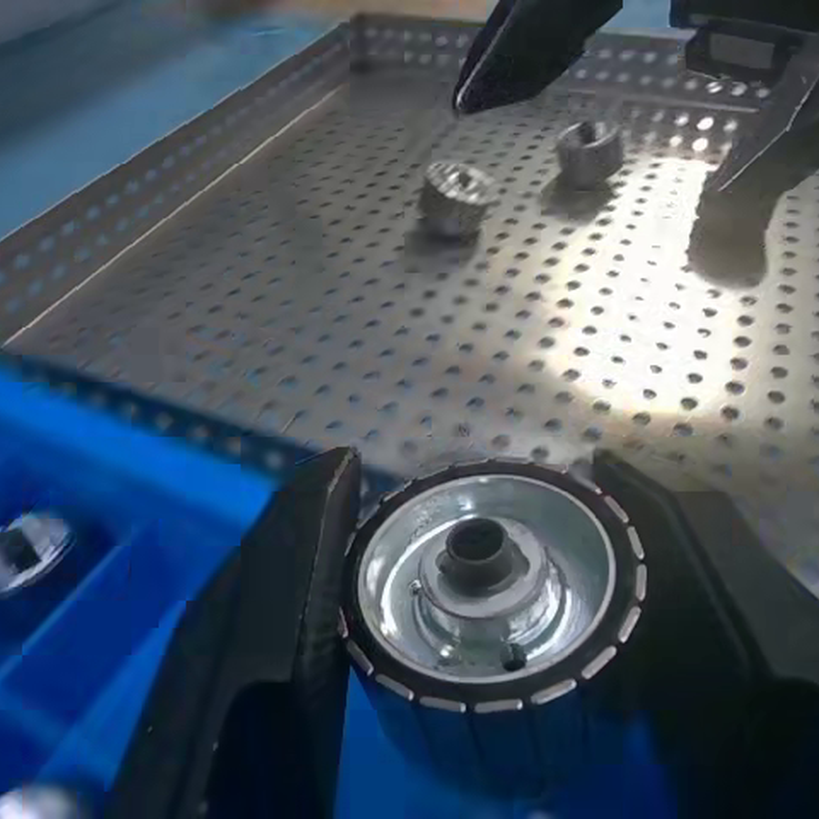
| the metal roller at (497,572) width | 33 mm. |
